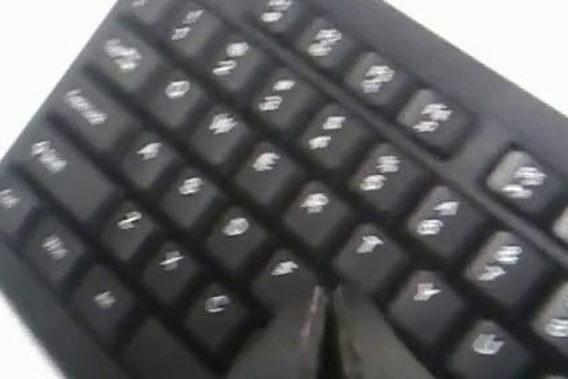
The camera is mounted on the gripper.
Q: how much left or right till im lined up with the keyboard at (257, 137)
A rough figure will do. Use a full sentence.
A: Compared with the fingertips, the keyboard at (257, 137) sits off to the side by 2 centimeters left.
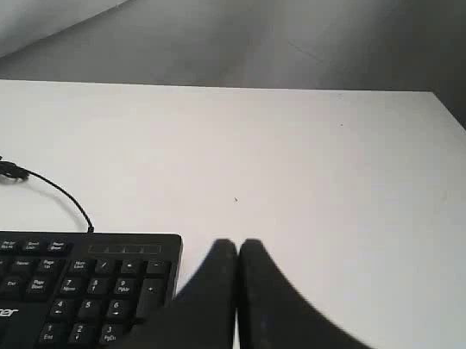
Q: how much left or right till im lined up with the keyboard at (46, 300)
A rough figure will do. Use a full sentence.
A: Compared with the fingertips, the keyboard at (46, 300) sits off to the side by 13 centimeters left.
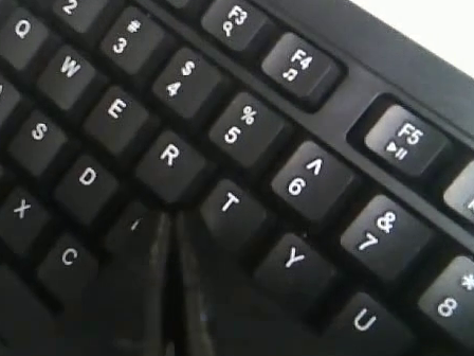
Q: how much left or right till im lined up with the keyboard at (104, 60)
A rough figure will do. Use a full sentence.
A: Compared with the fingertips, the keyboard at (104, 60) sits off to the side by 2 centimeters left.
